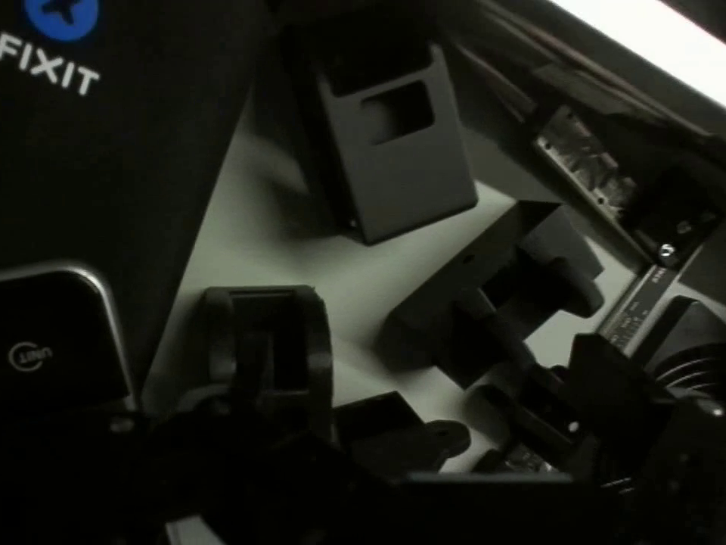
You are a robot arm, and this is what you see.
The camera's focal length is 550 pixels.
> Is the spot at (212, 173) more distant from the camera than 40 centimetres? Return a boolean.
False
> Is the caliper at (637, 310) nearer to the point the photo was taken from than the dark box at (414, 166)? Return a boolean.
False
> Camera distance of the spot at (252, 268), in cm? Spell it out.
Twenty-three centimetres
> How far into the scene is the black IFIXIT case at (58, 151), counting from the camera, in cm? Spell it out.
Eighteen centimetres
> Would the spot at (66, 78) be farther from the viewpoint than the spot at (310, 193)? Return a boolean.
False
